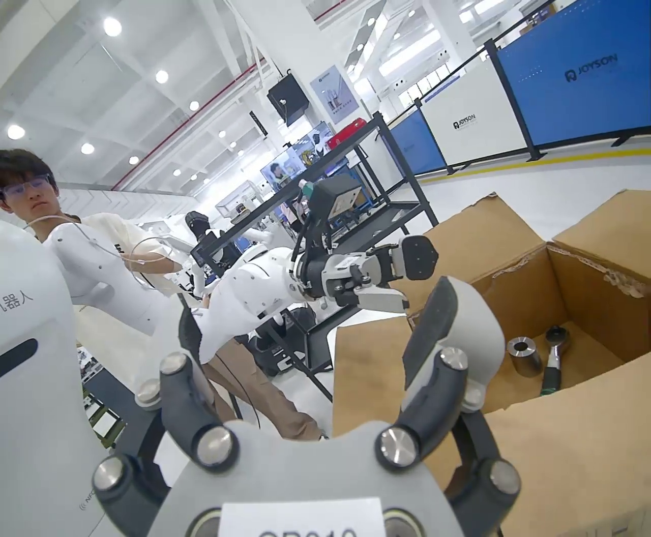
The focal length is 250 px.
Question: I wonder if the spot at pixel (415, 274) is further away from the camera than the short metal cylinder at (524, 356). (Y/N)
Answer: N

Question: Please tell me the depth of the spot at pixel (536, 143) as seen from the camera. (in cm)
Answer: Looks like 223.8 centimetres.

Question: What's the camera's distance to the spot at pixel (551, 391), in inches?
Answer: Roughly 12.3 inches from the viewpoint.

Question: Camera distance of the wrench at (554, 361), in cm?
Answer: I'd say 34.4 centimetres.

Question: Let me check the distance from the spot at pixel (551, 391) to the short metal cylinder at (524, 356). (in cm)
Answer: Approximately 5.5 centimetres.

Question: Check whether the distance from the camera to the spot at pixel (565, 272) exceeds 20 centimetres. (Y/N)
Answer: Y

